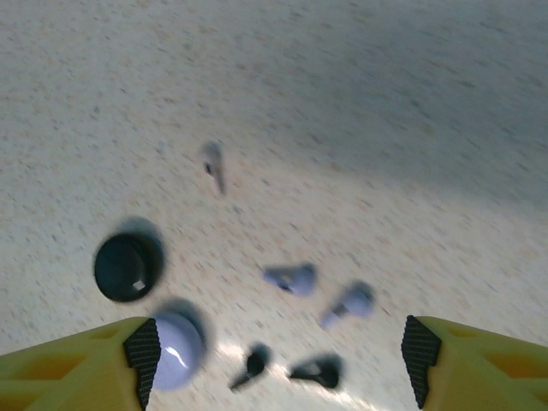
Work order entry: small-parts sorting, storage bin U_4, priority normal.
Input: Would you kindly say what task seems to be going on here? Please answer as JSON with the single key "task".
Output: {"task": "picking up or sorting small objects from a speckled surface"}
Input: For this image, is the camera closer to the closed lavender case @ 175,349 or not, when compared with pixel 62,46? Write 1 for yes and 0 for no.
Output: 1
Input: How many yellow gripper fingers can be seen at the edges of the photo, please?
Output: Two gripper fingers
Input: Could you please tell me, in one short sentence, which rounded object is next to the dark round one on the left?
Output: A shiny lavender rounded object is next to the dark round one.
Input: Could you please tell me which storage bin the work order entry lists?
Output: U_4
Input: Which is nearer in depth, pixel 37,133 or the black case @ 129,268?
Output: black case @ 129,268
